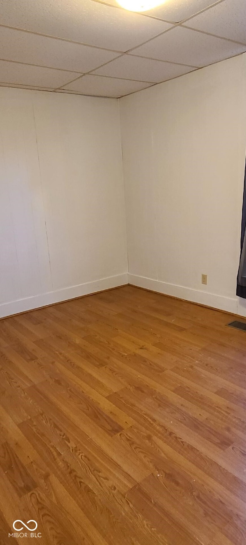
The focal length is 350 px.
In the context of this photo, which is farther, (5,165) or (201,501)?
(5,165)

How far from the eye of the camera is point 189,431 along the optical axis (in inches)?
72.6

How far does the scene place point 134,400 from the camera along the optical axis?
6.97 ft

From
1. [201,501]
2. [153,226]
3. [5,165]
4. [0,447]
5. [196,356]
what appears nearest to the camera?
[201,501]

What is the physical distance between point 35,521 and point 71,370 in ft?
3.84

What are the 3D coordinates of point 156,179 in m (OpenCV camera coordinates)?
(0.37, -1.03, 3.86)

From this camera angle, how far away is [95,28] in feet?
7.01

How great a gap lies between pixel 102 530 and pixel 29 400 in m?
1.01

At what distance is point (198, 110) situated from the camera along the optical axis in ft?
10.6

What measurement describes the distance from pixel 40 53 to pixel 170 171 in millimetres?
1684

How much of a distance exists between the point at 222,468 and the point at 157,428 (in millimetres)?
399

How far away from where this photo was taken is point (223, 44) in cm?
253

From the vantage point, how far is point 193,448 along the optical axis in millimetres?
1729

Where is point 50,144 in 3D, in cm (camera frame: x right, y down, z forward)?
(-76, -135, 365)

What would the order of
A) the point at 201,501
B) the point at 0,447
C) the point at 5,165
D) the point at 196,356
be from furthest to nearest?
the point at 5,165
the point at 196,356
the point at 0,447
the point at 201,501

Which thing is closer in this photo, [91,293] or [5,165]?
[5,165]

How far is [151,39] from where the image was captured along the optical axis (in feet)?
7.75

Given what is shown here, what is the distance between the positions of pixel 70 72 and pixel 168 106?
106cm

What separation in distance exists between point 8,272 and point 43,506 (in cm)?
248

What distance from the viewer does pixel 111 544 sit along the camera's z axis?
1285 millimetres

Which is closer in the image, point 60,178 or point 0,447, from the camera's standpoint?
point 0,447

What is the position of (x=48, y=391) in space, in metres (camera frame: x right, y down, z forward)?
(-0.49, 0.78, 2.28)

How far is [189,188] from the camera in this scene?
3.49m
